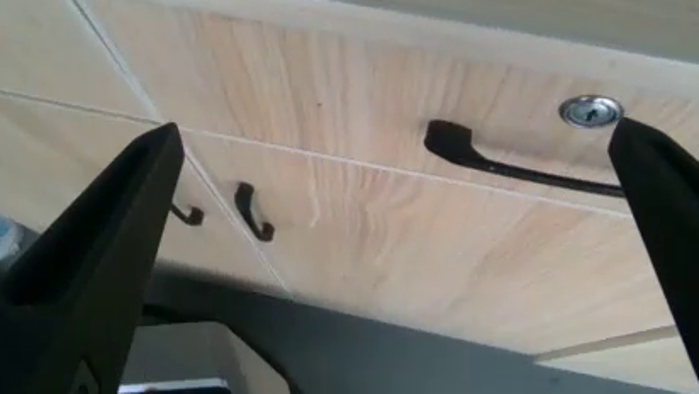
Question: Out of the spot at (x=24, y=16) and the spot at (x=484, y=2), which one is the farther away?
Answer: The spot at (x=24, y=16)

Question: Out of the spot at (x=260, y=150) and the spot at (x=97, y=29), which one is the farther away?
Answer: The spot at (x=260, y=150)

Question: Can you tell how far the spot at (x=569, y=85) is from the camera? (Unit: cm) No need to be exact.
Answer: 20 centimeters

